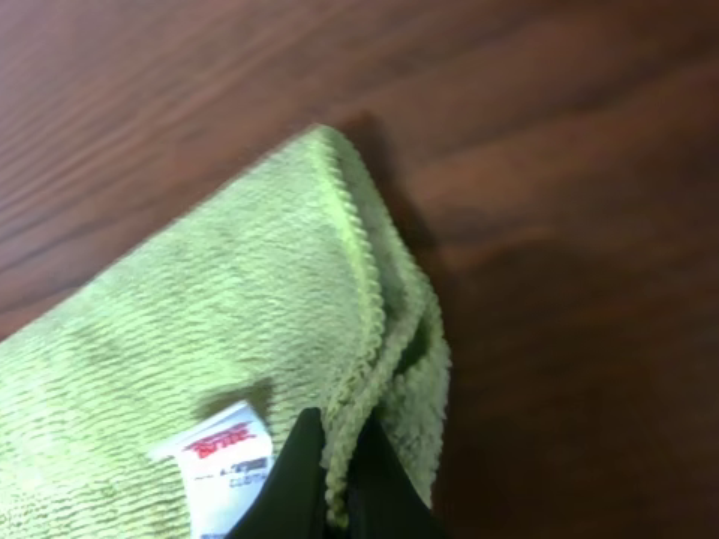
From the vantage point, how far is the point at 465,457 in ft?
0.32

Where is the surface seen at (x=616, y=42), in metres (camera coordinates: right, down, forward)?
(0.052, -0.046, 0.102)

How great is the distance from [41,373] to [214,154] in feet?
0.29

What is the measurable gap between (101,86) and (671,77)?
175 mm

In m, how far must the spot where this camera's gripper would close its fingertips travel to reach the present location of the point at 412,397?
0.02

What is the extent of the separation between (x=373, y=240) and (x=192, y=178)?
0.07 m

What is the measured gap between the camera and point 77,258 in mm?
158

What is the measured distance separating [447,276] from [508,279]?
1.3cm

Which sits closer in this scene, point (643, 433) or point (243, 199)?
point (643, 433)

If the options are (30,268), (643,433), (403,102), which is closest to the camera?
(643,433)

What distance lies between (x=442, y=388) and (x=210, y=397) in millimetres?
61

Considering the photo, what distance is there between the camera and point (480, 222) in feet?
0.35

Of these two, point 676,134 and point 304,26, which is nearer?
point 676,134

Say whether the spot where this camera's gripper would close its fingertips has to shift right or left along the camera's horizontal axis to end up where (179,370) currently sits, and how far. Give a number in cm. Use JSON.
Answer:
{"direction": "left", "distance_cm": 4.3}

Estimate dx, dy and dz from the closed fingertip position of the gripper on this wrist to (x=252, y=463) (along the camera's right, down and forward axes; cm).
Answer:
(-2.0, 1.2, 2.0)

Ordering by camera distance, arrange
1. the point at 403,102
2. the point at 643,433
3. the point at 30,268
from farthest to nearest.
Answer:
the point at 30,268, the point at 403,102, the point at 643,433

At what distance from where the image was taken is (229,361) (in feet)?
0.40

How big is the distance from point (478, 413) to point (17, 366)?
0.487 ft

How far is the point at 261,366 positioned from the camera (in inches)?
4.69

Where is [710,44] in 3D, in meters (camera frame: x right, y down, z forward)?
(0.066, -0.042, 0.095)

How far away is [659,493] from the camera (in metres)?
0.08

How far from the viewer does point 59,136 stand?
0.18 metres

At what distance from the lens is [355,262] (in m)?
0.11

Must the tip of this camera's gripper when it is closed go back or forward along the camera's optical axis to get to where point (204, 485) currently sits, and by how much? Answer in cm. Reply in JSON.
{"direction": "forward", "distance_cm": 2.4}

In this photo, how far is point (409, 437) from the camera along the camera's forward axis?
0.317 feet

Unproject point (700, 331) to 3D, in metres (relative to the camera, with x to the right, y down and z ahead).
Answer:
(0.058, 0.011, 0.086)

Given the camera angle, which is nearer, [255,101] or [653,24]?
[653,24]
